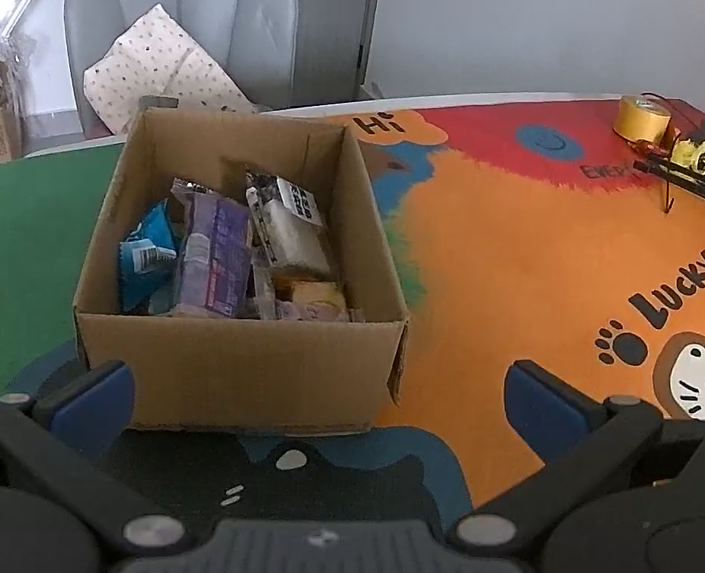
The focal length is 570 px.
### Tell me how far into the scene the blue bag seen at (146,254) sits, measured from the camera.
Its depth is about 0.319 meters.

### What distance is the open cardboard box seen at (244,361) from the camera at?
0.264 meters, roughly.

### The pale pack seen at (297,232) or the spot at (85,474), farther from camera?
Farther: the pale pack seen at (297,232)

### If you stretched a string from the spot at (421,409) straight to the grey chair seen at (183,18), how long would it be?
I'd say 1.010 meters.

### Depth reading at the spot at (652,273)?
I'd say 0.502 meters.

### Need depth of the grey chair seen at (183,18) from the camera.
1.044 meters, roughly.

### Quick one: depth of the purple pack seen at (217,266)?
Depth: 0.325 meters.

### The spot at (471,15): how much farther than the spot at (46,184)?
Depth difference is 1.127 meters.

